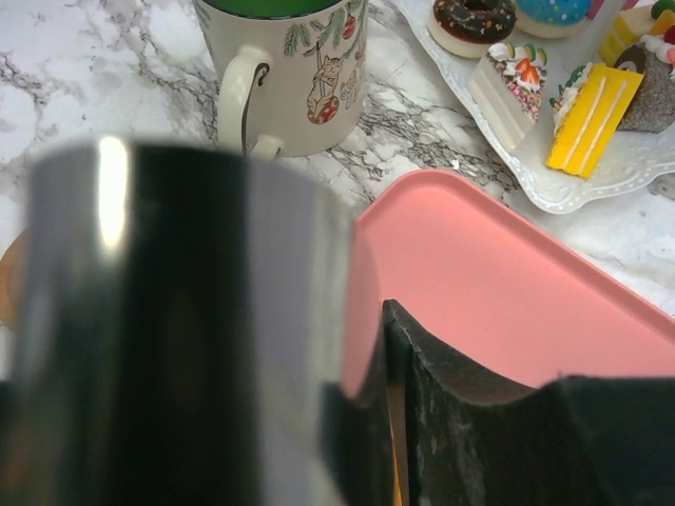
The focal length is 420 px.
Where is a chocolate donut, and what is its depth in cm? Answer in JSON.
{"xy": [483, 21], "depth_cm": 31.6}
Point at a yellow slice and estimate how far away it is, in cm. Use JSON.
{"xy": [605, 95], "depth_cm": 27.0}
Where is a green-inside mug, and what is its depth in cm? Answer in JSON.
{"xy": [289, 67], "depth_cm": 22.8}
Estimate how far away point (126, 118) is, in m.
0.320
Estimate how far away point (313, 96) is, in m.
0.253
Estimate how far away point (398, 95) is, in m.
0.327
